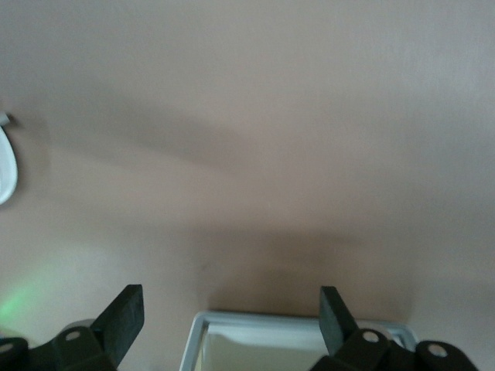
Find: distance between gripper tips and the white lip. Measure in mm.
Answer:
312
